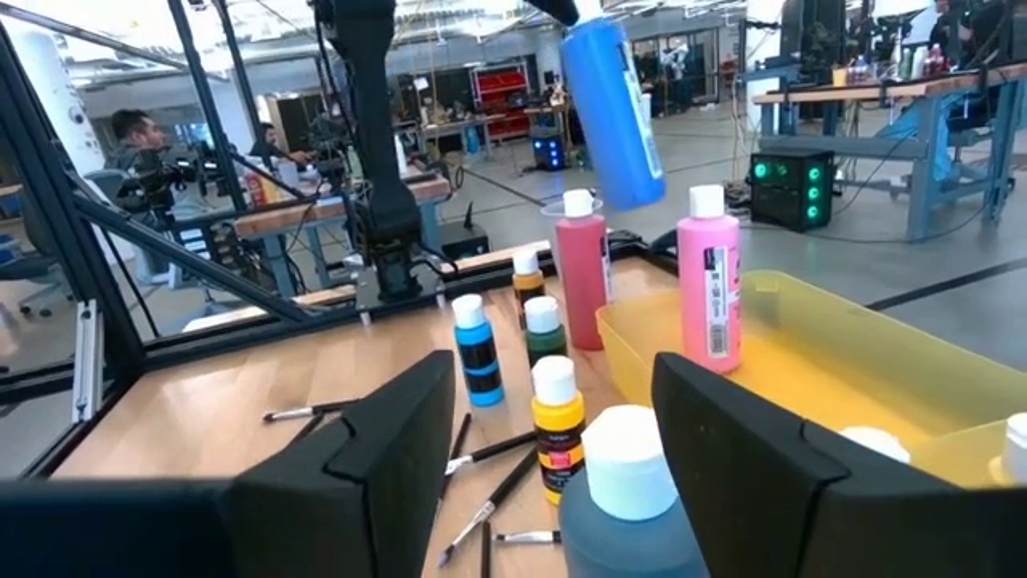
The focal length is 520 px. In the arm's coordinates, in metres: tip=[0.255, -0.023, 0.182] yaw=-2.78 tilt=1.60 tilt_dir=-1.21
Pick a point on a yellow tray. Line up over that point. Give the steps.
Yellow tray: at (854, 370)
Where the gripper would land: below the image
Error right in the image ~ 0.238 m
Error up in the image ~ 0.278 m
Image right, in the arm's axes = (cos(yaw), sin(yaw)) = (cos(-2.78), sin(-2.78)) = (-0.935, -0.354)
Image up, in the arm's axes = (-sin(yaw), cos(yaw)) = (0.354, -0.935)
Move = error right * image right + error up * image up = 0.238 * (-0.935, -0.354) + 0.278 * (0.354, -0.935) = (-0.124, -0.344) m
Goal = tip + move = (0.255, -0.023) + (-0.124, -0.344) = (0.131, -0.367) m
Length of the move = sqrt((-0.124)**2 + (-0.344)**2) = 0.366 m
Lined up before moving (within 0.02 m)? 0.366 >= 0.02, so no
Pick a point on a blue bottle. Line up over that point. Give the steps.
Blue bottle: at (597, 50)
Where the gripper would land: below the image
Error right in the image ~ 0.065 m
Error up in the image ~ 0.311 m
Image right, in the arm's axes = (cos(yaw), sin(yaw)) = (cos(-2.78), sin(-2.78)) = (-0.935, -0.354)
Image up, in the arm's axes = (-sin(yaw), cos(yaw)) = (0.354, -0.935)
Move = error right * image right + error up * image up = 0.065 * (-0.935, -0.354) + 0.311 * (0.354, -0.935) = (0.049, -0.314) m
Goal = tip + move = (0.255, -0.023) + (0.049, -0.314) = (0.304, -0.337) m
Length of the move = sqrt(0.049**2 + (-0.314)**2) = 0.318 m
Lined up before moving (within 0.02 m)? 0.318 >= 0.02, so no
